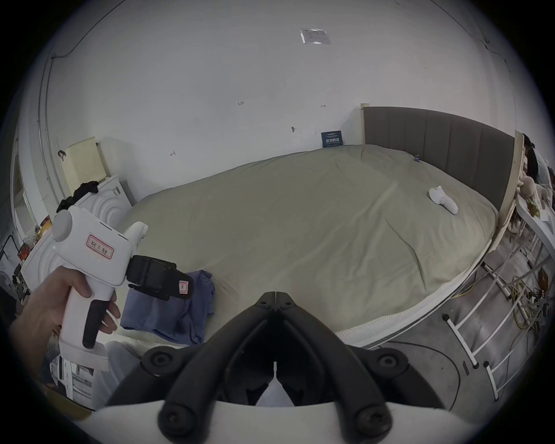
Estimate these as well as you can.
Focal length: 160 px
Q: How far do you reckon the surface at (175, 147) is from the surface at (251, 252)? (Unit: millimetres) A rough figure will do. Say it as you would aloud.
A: One thousand two hundred twenty-eight millimetres.
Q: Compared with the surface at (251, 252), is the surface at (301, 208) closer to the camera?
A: No.
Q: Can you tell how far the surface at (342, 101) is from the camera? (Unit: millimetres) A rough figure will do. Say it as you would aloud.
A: One thousand eleven millimetres.
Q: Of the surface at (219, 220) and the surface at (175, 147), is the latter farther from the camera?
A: Yes.
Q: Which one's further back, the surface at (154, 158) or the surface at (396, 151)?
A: The surface at (154, 158).
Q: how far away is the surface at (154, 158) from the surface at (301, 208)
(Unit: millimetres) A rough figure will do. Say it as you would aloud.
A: One thousand three hundred sixty-five millimetres.
